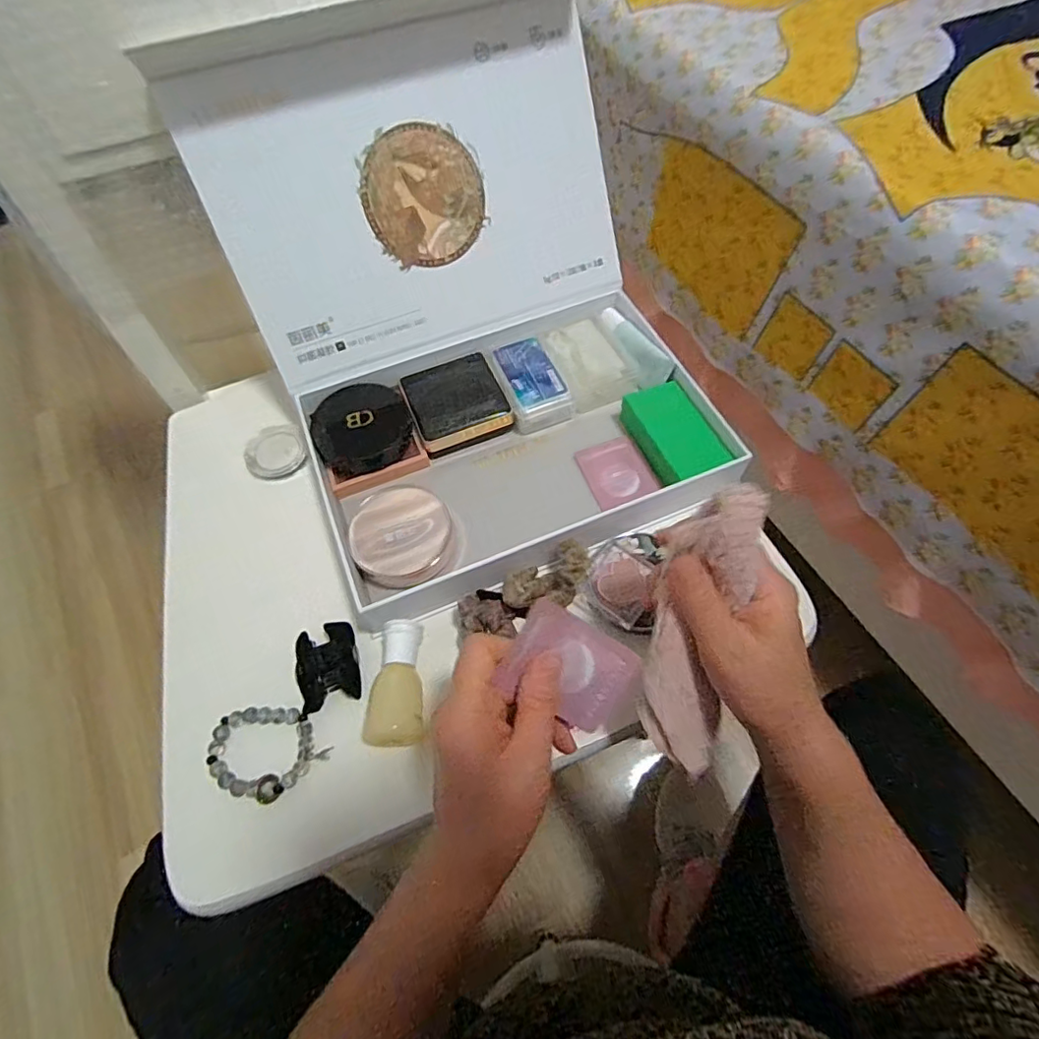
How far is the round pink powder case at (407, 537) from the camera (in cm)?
39.3
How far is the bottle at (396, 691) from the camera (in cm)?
35.3
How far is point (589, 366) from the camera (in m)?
0.459
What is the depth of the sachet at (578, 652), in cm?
28.7
